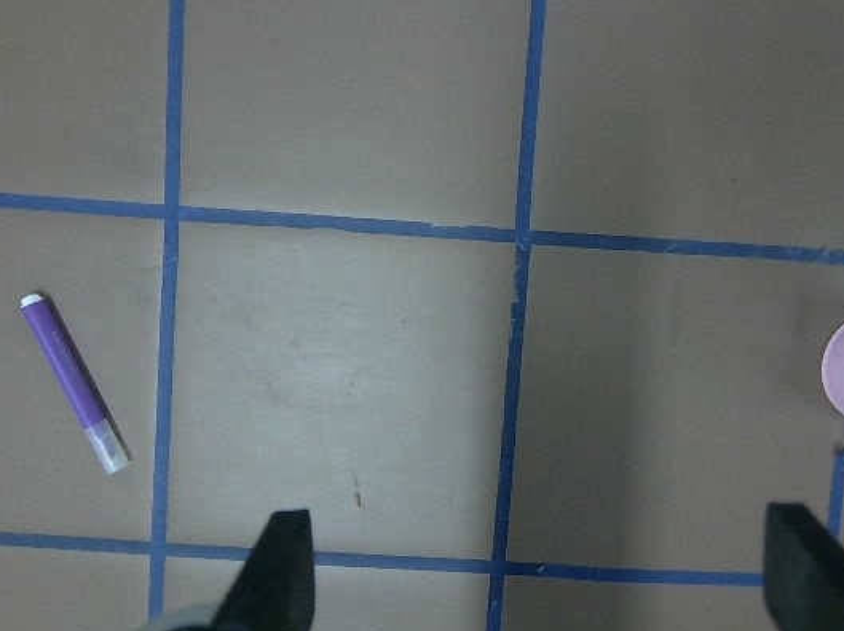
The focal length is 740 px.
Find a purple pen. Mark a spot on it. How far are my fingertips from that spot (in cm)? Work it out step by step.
Where the fingertips would meet: pixel (534, 522), depth: about 16.0 cm
Purple pen: pixel (59, 351), depth: about 50.3 cm
Forward = object depth - fingertip depth = 50.3 - 16.0 = 34.3 cm
Right of the fingertips: about -29.6 cm
Down from the fingertips: about 0.6 cm
Straight-line distance = sqrt(forward^2 + right^2 + down^2) = sqrt(34.3^2 + (-29.6)^2 + 0.6^2) = 45.3 cm
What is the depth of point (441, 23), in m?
0.496
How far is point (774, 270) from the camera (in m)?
0.517
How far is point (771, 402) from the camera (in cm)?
52.5
